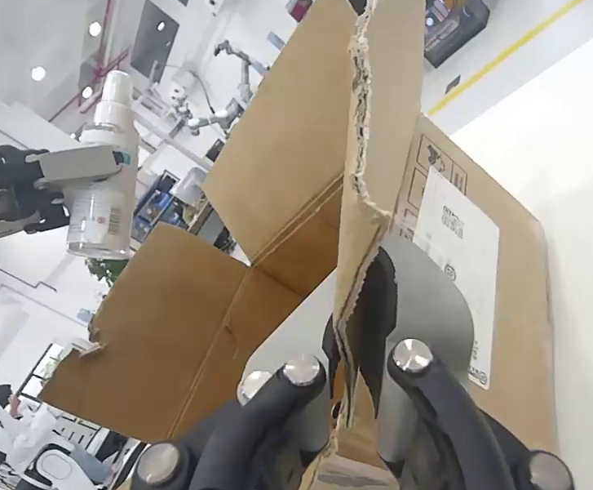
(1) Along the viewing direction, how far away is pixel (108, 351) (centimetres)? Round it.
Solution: It's about 37 centimetres away.
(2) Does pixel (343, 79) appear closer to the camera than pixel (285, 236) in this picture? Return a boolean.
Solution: True
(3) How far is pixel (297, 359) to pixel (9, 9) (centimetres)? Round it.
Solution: Estimated: 576 centimetres.
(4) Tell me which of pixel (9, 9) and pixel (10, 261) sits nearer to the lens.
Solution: Pixel (9, 9) is closer to the camera.
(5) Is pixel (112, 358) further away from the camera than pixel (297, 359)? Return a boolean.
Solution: True
